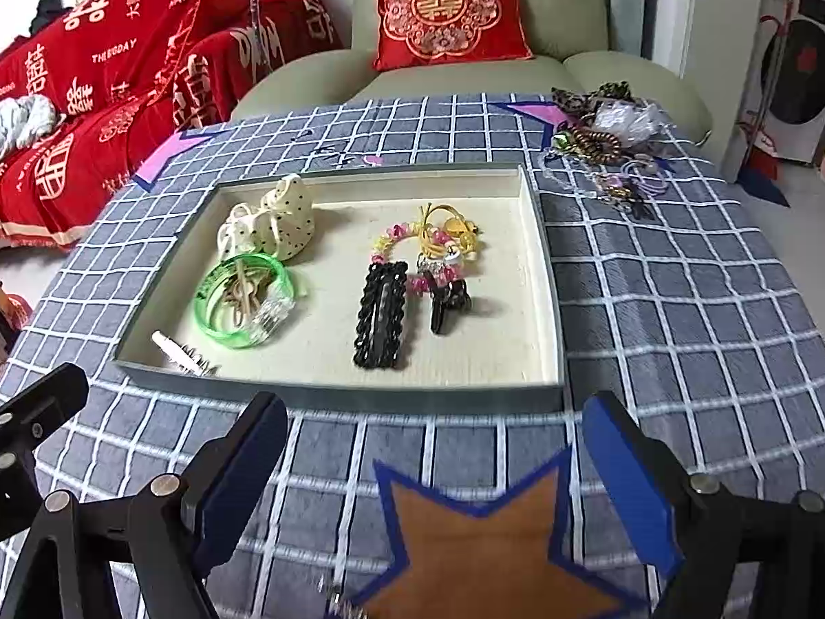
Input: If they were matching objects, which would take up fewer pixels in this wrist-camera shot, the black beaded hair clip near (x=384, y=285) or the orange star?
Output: the black beaded hair clip
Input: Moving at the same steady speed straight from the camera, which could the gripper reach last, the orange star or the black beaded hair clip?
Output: the black beaded hair clip
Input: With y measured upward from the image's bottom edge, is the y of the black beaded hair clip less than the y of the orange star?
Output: no
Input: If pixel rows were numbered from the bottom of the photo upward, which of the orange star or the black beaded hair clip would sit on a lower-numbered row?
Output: the orange star
